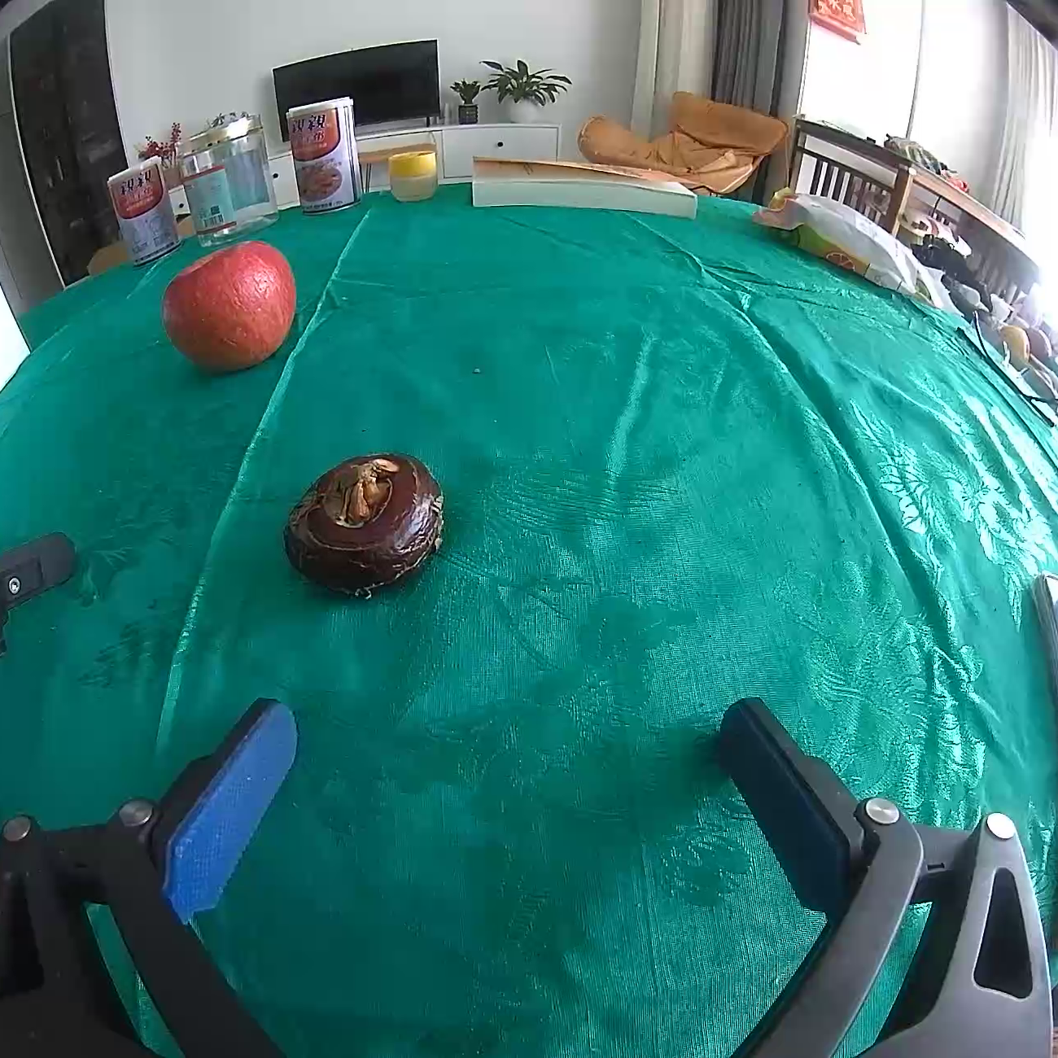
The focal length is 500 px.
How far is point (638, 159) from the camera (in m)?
1.313
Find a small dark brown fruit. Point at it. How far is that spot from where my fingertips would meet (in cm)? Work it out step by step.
Where the fingertips would meet: pixel (509, 698), depth ≈ 12.9 cm
Small dark brown fruit: pixel (365, 522), depth ≈ 12.4 cm
Forward = object depth - fingertip depth = 12.4 - 12.9 = -0.5 cm
Right of the fingertips ≈ -3.7 cm
Down from the fingertips ≈ -4.6 cm
Distance = √(forward² + right² + down²) = √((-0.5)² + (-3.7)² + (-4.6)²) = 5.9 cm
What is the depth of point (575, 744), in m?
0.110
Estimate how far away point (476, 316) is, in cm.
22.5
